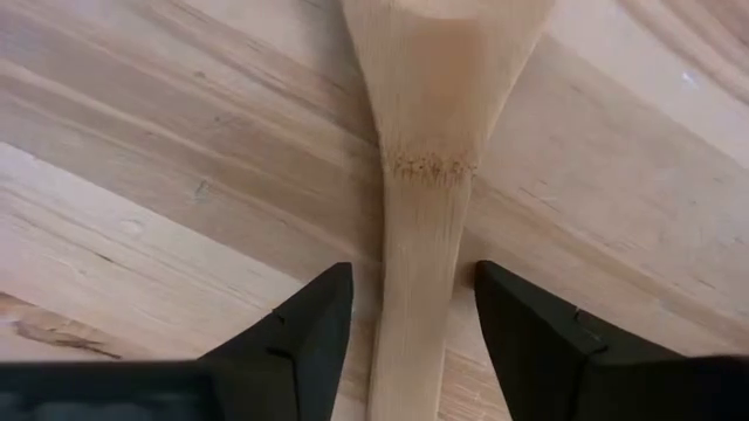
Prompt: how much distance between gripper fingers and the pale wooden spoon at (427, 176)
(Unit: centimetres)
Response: I'd put it at 3.7 centimetres.

